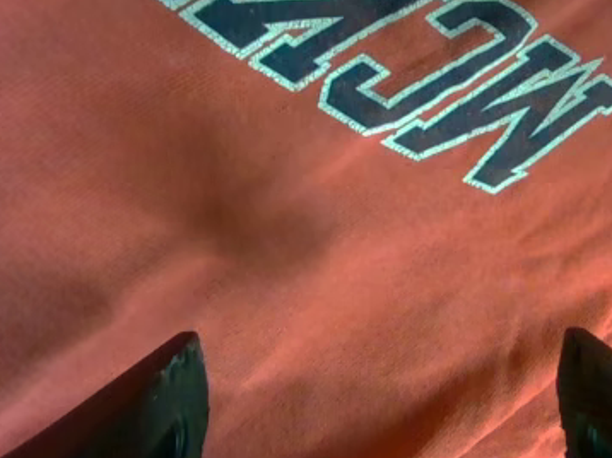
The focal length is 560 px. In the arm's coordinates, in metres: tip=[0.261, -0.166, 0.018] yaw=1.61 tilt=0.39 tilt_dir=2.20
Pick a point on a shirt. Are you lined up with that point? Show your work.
Shirt: pixel (349, 248)
Where the gripper would land: (340, 290)
Offset right in the image ≈ 0.002 m
Offset up in the image ≈ 0.010 m
Image right, in the arm's axes = (cos(yaw), sin(yaw)) = (cos(1.61), sin(1.61)) = (-0.039, 0.999)
Image up, in the arm's axes = (-sin(yaw), cos(yaw)) = (-0.999, -0.039)
Move = offset right × image right + offset up × image up = 0.002 × (-0.039, 0.999) + 0.010 × (-0.999, -0.039) = (-0.010, 0.002) m
New position = tip + move = (0.261, -0.166) + (-0.010, 0.002) = (0.251, -0.164) m
Length of the move = √((-0.010)² + 0.002²) = 0.010 m
Lined up (within 0.02 m)? 0.010 < 0.02, so yes
